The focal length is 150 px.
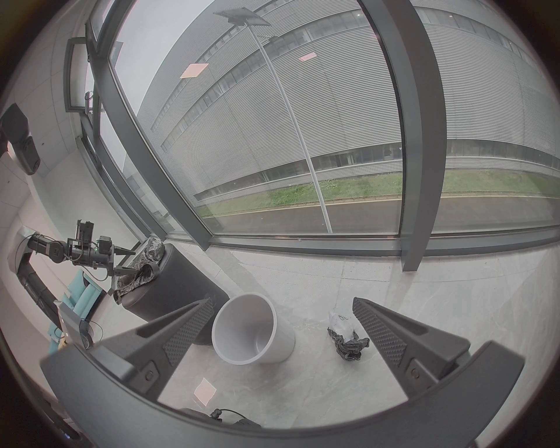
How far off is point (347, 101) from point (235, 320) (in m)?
0.821

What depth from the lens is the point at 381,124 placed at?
34.9 centimetres

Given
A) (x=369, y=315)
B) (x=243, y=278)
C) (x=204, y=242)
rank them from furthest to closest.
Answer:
1. (x=204, y=242)
2. (x=243, y=278)
3. (x=369, y=315)

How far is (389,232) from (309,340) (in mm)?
572

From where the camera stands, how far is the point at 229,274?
949 mm

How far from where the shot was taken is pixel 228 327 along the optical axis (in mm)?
463

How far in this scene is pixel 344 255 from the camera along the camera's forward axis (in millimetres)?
704

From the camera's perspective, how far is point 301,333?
0.516 metres

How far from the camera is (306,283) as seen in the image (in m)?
0.686

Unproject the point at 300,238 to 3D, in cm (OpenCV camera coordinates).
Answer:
(11.8, 7.7, 85.3)

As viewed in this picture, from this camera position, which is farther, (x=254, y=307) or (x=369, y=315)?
(x=254, y=307)

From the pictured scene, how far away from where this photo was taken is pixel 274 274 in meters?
0.811

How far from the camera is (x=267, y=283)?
775 millimetres

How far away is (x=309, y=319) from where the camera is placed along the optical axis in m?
0.549

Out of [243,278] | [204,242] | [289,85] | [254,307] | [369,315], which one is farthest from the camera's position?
[204,242]

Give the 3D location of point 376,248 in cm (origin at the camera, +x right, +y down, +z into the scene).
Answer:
(42.7, 10.4, 60.0)

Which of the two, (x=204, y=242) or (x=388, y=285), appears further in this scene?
(x=204, y=242)

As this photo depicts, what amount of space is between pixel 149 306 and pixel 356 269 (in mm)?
830

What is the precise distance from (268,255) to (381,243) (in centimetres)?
63.0

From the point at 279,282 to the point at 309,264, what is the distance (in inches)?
6.99

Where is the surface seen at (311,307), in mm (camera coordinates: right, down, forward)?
(135, 347, 585)

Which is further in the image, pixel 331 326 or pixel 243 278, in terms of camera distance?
pixel 243 278

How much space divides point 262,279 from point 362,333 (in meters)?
0.558
